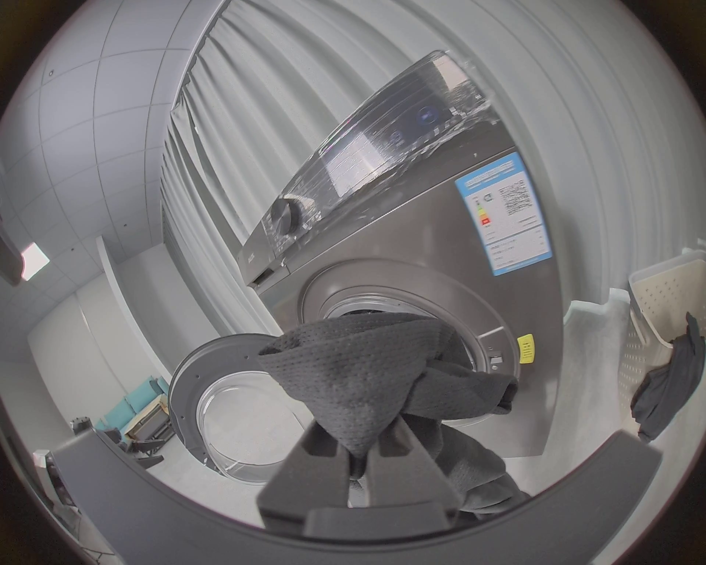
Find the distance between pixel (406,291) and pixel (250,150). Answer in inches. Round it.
about 49 in
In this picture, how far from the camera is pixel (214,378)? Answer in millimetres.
about 348 mm
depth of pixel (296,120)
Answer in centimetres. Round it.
about 73 cm
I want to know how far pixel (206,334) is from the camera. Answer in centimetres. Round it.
about 321 cm
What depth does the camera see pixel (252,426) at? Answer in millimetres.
about 327 mm
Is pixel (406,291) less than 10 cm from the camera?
no
